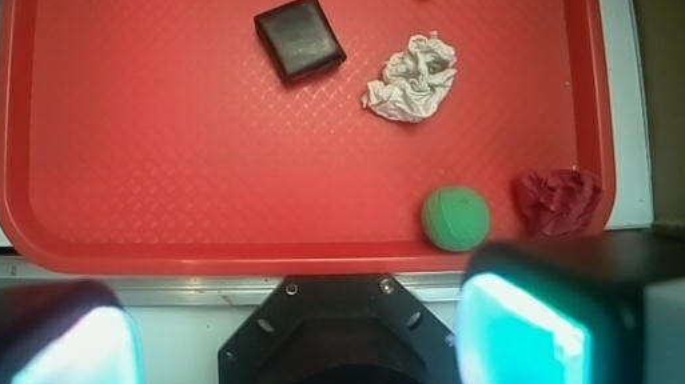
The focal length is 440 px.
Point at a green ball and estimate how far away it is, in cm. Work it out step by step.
Location: (455, 220)
Edges: (421, 219), (490, 219)
Size in the image = 490 − 421 = 69 px
True size ≈ 4.5 cm
Distance from the camera = focal length × true size / size in the image = 440 × 4.5 / 69 = 28.7 cm
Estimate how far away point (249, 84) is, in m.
0.312
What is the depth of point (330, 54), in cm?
29.2
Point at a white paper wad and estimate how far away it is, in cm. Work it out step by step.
Location: (413, 78)
Edges: (383, 118), (447, 45)
Size in the image = √((447 − 383)² + (118 − 45)²) = 97 px
True size ≈ 6.6 cm
Distance from the camera = focal length × true size / size in the image = 440 × 6.6 / 97 = 29.9 cm
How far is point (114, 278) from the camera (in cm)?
30.1
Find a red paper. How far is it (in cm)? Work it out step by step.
Location: (557, 202)
Edges: (516, 202), (598, 202)
Size in the image = 598 − 516 = 82 px
True size ≈ 5.5 cm
Distance from the camera = focal length × true size / size in the image = 440 × 5.5 / 82 = 29.5 cm
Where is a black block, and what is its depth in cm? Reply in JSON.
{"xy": [299, 38], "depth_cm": 29.2}
